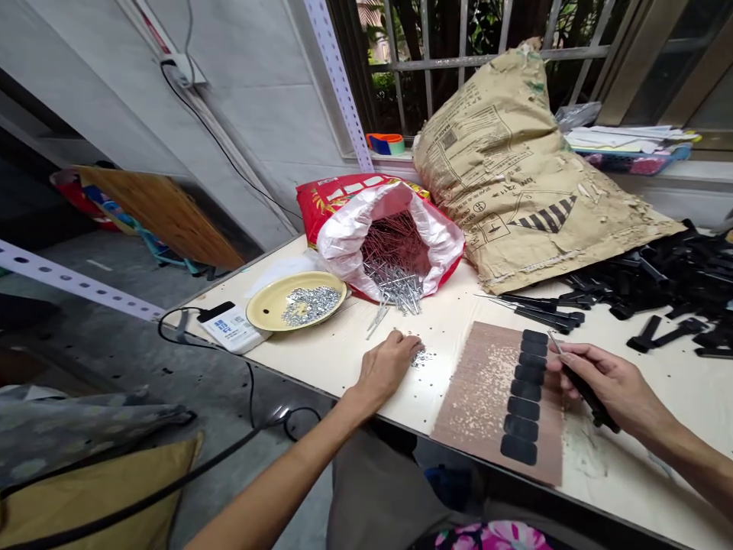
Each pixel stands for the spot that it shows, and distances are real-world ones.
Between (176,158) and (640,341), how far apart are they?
5.126ft

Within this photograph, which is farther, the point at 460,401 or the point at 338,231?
the point at 338,231

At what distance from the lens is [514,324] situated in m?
0.390

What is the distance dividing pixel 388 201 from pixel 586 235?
384 millimetres

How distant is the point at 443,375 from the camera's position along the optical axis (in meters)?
0.356

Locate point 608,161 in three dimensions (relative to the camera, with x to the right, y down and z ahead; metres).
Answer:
(0.569, -0.363, 0.449)

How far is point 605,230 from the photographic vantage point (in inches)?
13.82

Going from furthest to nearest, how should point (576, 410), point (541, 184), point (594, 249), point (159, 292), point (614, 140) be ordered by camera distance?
point (159, 292), point (614, 140), point (541, 184), point (594, 249), point (576, 410)

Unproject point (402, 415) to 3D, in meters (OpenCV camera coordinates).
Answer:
(0.051, 0.258, 0.334)

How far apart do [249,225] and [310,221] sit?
90.4 cm

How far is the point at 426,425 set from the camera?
314mm

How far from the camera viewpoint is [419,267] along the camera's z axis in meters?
0.554

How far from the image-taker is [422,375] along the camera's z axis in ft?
1.199

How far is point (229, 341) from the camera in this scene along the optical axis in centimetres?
48.4

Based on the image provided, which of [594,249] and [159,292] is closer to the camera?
[594,249]

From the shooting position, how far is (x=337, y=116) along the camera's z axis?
0.803 metres

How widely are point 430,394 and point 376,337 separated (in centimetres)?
14.9

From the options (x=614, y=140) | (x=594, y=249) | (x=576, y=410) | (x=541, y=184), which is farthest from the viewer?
(x=614, y=140)

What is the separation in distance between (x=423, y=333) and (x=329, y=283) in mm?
237

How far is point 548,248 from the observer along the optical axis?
1.274 feet

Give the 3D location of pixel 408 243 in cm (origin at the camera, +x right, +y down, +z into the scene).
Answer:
(11.3, -11.1, 64.1)

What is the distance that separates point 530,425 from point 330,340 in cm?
34.2

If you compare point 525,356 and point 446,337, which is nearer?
point 525,356
